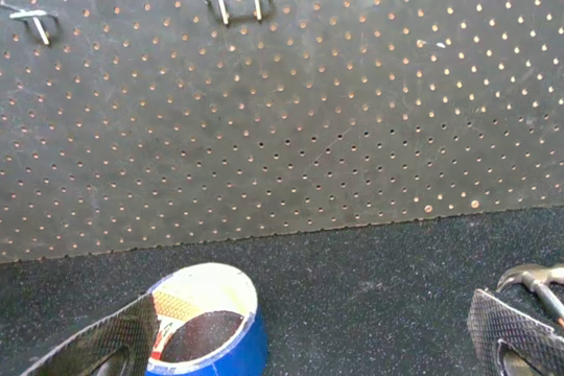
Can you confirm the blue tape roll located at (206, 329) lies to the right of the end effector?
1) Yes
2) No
2)
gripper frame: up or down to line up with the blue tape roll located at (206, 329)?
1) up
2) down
2)
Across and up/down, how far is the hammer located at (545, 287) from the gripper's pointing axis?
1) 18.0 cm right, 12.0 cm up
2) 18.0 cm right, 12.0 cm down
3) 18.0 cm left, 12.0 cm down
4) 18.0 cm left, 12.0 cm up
2)
